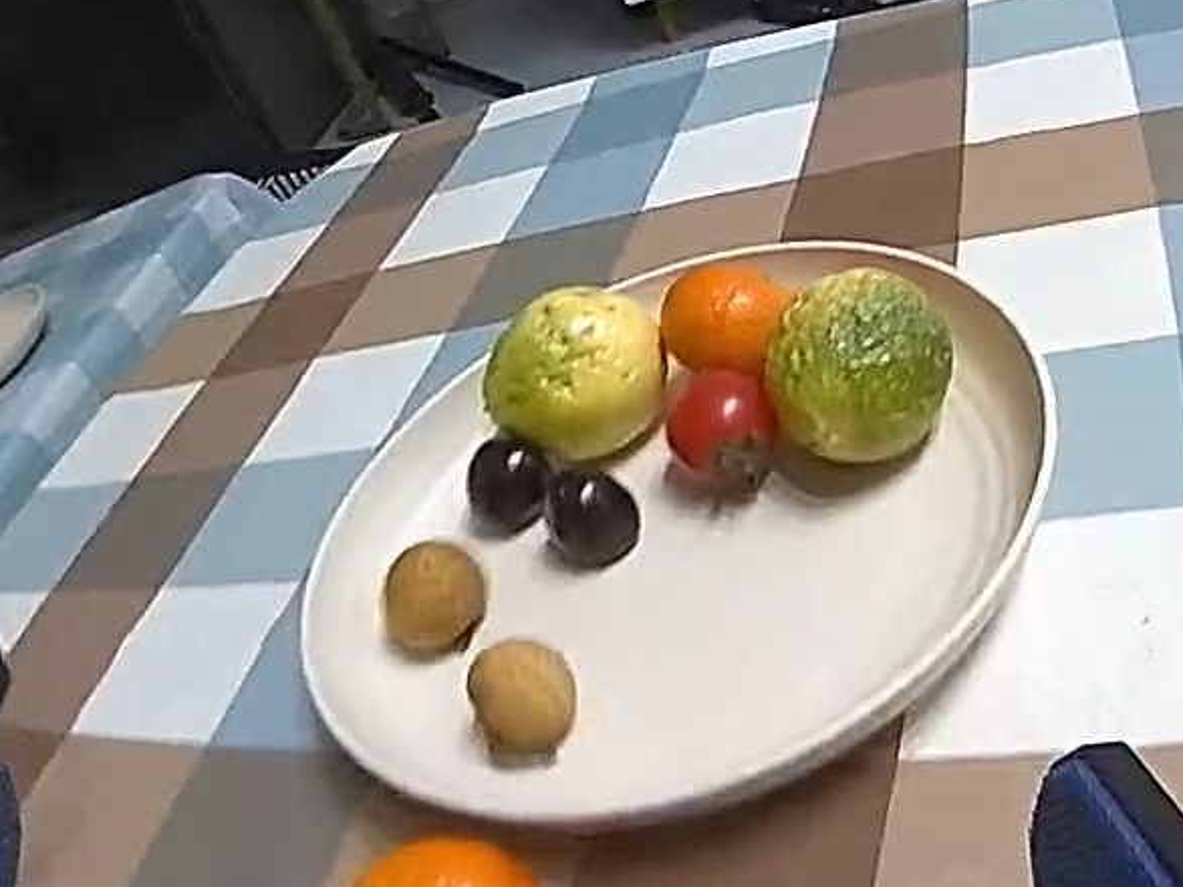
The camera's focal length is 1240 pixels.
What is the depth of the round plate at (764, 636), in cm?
31.2
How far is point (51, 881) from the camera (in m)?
0.330
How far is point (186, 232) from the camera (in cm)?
110.0
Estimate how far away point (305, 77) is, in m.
2.486
